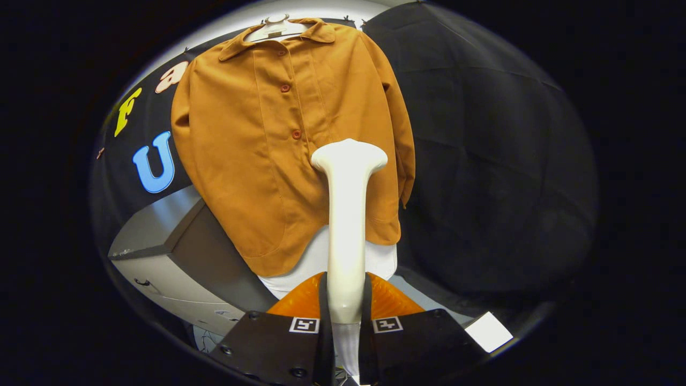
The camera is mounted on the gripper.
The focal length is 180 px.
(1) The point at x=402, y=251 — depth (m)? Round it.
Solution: It's 1.02 m away.
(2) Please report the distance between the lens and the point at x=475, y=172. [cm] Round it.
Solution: Depth: 49 cm.
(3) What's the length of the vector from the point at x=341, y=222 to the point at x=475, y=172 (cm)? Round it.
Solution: roughly 60 cm
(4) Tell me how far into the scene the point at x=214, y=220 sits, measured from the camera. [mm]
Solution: Maybe 249 mm.
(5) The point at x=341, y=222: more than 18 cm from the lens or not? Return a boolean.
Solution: False
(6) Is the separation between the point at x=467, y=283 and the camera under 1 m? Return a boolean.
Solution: True
